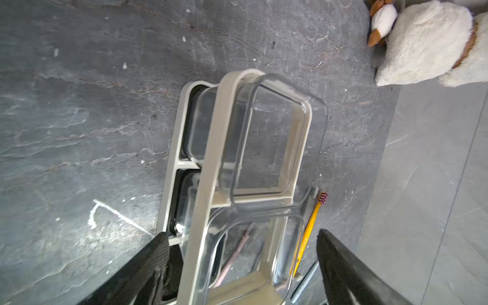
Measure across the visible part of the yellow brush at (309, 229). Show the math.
Actual span ≈ 15.4 cm
Edge pixels: (296, 262), (324, 192)
Apparent span = √((324 − 296)² + (262 − 192)²) = 75 px
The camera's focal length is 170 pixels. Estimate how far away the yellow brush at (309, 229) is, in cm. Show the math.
Depth = focal length × actual span ÷ apparent span = 170 × 15.4 ÷ 75 = 34.9 cm
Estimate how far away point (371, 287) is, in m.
0.06
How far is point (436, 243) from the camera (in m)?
0.52
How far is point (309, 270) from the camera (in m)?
0.42
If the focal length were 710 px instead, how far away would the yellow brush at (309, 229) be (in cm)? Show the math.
Depth = focal length × actual span ÷ apparent span = 710 × 15.4 ÷ 75 = 145.8 cm
